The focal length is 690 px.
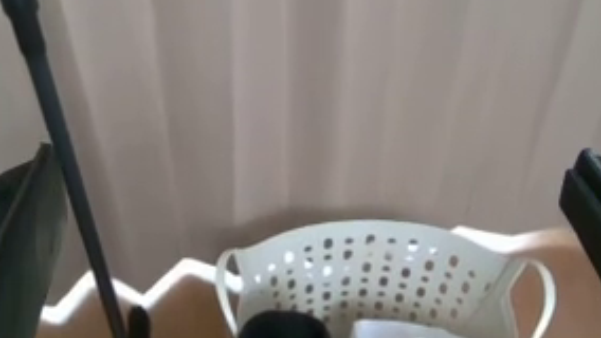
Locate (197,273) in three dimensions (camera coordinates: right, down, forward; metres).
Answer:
(-0.215, 0.219, 1.430)

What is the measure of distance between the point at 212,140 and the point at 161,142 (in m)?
0.10

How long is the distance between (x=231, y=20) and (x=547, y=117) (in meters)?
0.62

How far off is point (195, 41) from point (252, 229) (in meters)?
0.43

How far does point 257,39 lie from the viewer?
104.0cm

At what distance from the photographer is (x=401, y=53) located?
43.28 inches

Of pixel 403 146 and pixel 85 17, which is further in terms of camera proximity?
pixel 403 146

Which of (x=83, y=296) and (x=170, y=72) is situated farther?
(x=83, y=296)

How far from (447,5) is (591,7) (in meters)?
0.25

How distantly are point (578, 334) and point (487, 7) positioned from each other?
0.70 m

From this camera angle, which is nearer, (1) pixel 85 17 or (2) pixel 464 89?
(1) pixel 85 17

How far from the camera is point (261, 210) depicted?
130.6 centimetres

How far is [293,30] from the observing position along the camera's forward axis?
1.06 m

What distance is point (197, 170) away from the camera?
48.21 inches

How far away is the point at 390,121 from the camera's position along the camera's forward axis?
119.5 centimetres

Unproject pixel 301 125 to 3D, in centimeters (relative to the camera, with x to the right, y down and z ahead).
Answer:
(0.1, -7.3, 118.5)

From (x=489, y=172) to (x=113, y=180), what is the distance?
0.71 meters

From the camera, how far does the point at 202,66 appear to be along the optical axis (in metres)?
1.06

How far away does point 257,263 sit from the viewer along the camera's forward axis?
3.443 ft

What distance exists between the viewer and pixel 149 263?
1328mm

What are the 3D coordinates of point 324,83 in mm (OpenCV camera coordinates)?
(38, -136, 1116)
